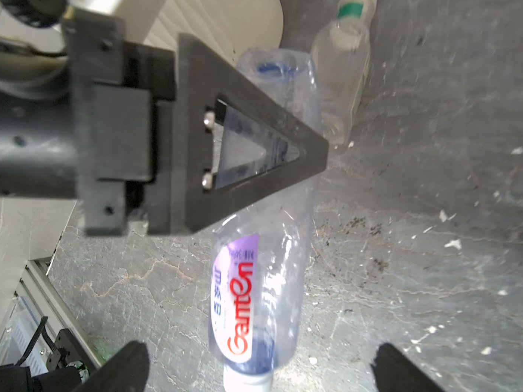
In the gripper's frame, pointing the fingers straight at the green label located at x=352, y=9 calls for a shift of 100 mm right and 147 mm up.
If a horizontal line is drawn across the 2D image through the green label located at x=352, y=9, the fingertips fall below it.
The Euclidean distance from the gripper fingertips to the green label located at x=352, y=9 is 317 mm.
